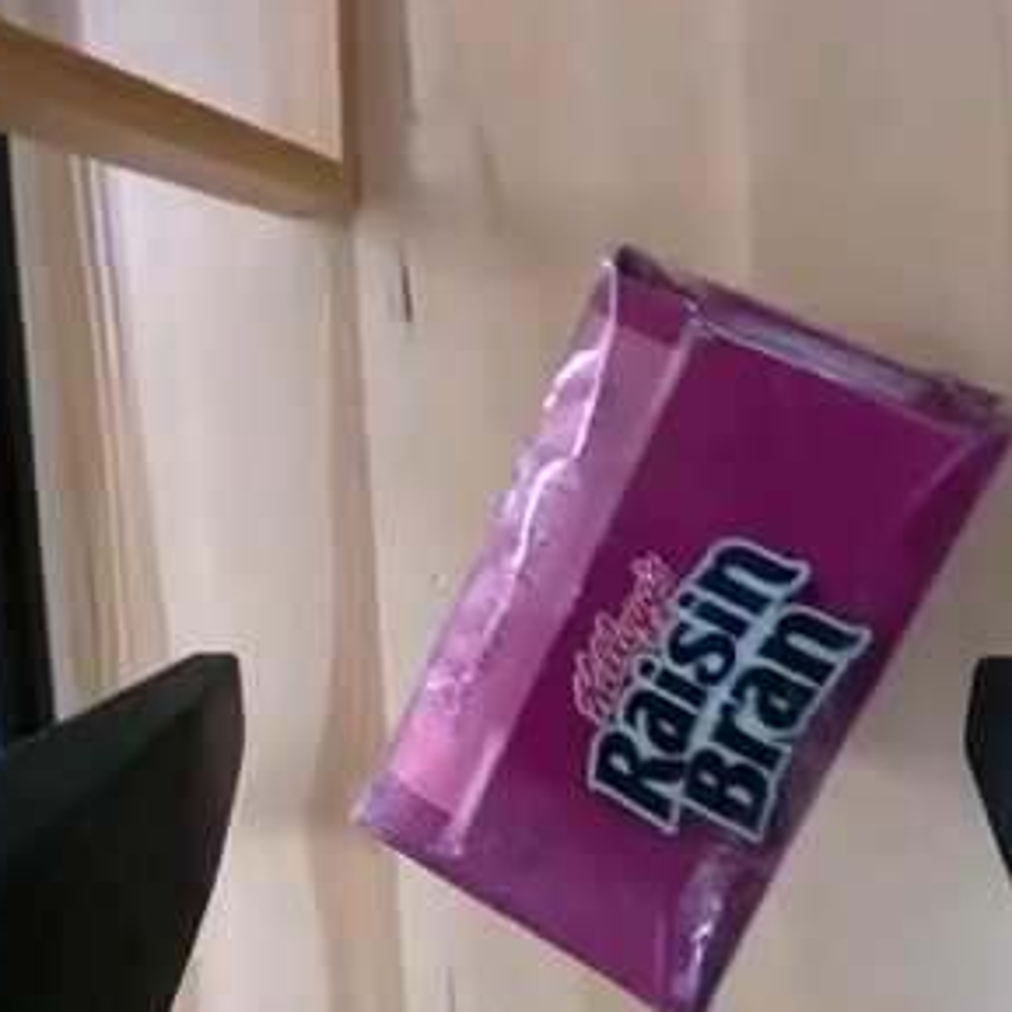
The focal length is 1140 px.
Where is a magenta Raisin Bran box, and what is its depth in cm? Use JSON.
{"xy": [758, 467], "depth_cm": 10.8}
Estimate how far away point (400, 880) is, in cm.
26.6
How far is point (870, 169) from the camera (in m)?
0.219
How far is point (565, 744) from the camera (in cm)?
11.6
